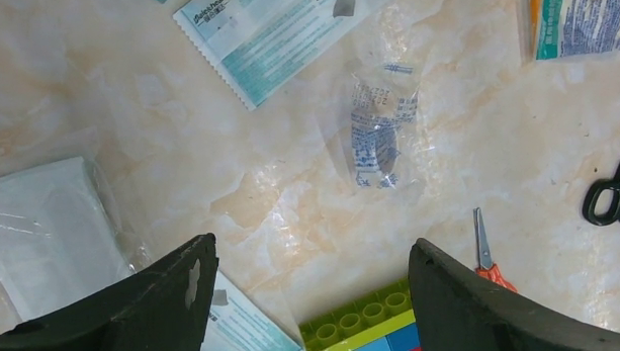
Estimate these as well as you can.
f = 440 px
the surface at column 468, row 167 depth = 27.6 cm
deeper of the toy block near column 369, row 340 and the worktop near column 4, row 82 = the toy block
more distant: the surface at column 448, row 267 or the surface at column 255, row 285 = the surface at column 255, row 285
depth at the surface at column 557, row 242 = 30.9 cm
